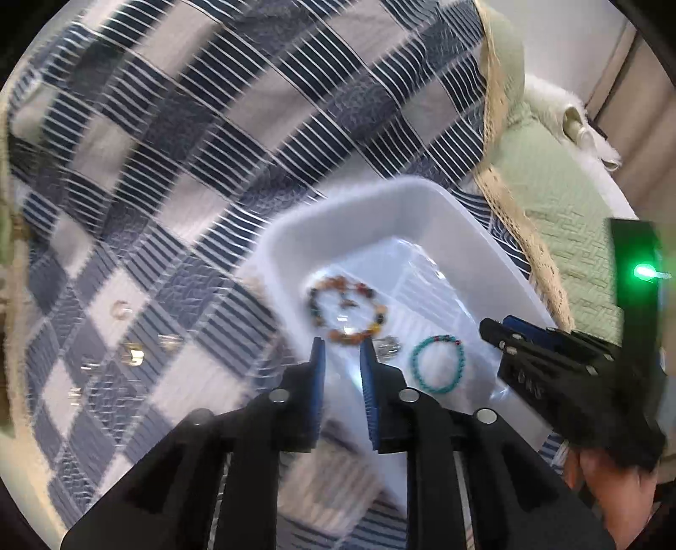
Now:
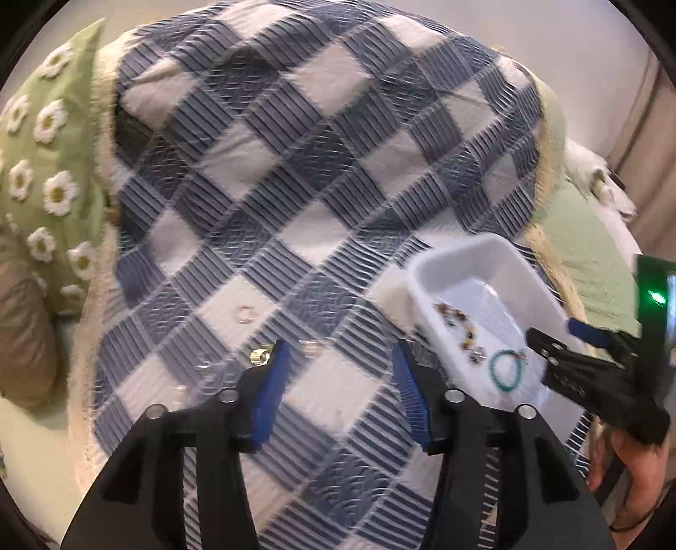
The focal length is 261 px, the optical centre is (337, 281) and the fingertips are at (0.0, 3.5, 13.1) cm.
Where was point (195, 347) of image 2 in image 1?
[84, 348]
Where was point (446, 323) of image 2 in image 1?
[343, 303]
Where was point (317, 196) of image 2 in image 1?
[185, 166]
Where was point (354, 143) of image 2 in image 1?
[212, 96]
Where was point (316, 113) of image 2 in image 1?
[162, 77]
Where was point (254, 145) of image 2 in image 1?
[112, 131]
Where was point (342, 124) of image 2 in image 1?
[193, 79]
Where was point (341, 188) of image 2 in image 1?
[208, 151]
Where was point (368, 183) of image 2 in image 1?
[239, 138]
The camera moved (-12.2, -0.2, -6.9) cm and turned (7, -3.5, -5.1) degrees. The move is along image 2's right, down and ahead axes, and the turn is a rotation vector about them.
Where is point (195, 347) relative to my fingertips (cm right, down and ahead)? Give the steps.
In image 1: (84, 348)
Lens distortion: too large to triangulate
Estimated depth ~ 26.1 cm
Right of the camera ~ -16.3 cm
Down from the camera ~ 7.6 cm
Offset = (right, down, depth) - fingertips = (-16.3, 7.6, 26.1) - (0.0, 3.5, 13.1) = (-16.3, 4.1, 13.0) cm
Would the fingertips close on that exact spot? no
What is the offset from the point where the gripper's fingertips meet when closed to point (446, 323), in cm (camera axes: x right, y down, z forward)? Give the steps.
In image 1: (343, 303)
Lens distortion: too large to triangulate
Estimated depth ~ 31.3 cm
Right of the camera ~ 14.1 cm
Down from the camera ~ 5.4 cm
Offset = (right, down, depth) - fingertips = (14.1, 5.4, 31.3) - (0.0, 3.5, 13.1) = (14.1, 1.9, 18.2) cm
Would the fingertips close on that exact spot? no
